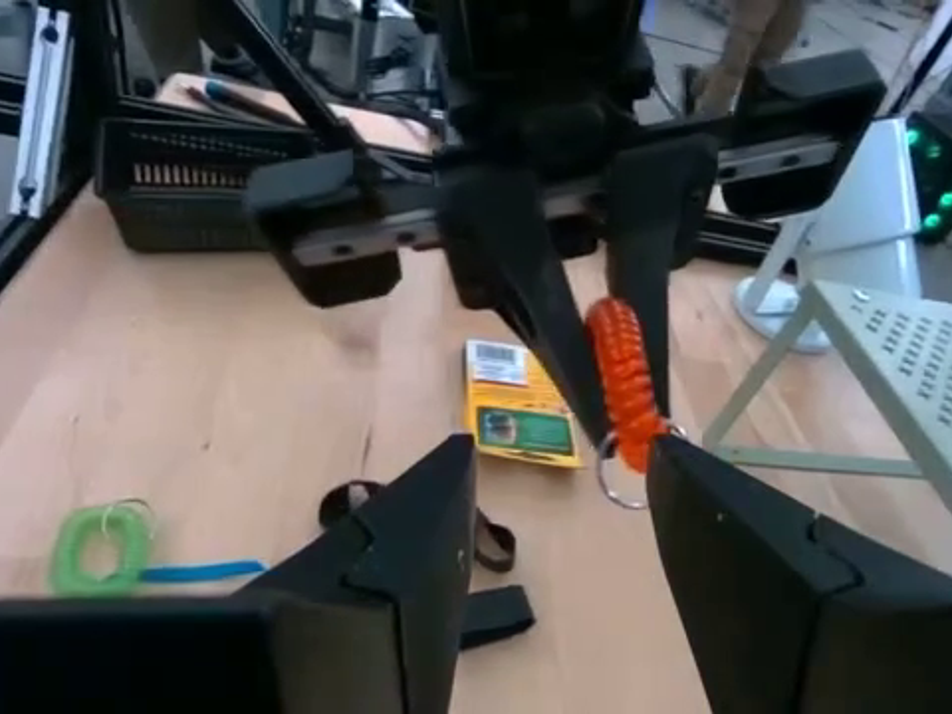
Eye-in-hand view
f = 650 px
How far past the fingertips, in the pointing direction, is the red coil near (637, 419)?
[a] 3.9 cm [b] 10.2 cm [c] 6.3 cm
a

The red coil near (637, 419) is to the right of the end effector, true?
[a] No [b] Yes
b

